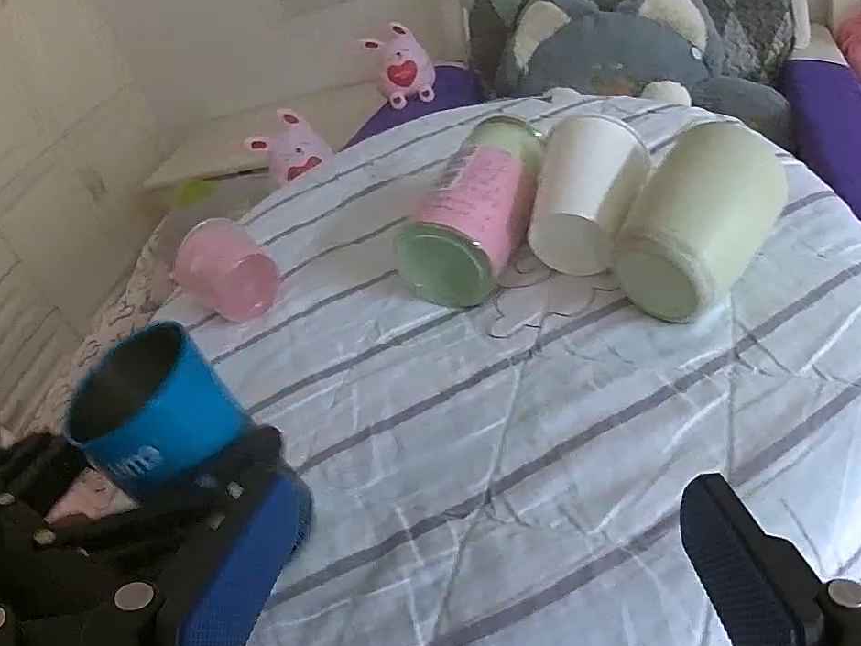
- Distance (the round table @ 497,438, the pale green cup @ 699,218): 15 cm
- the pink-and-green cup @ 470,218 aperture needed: 6 cm
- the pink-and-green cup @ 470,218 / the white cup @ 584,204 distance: 6 cm
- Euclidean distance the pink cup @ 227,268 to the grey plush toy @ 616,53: 77 cm
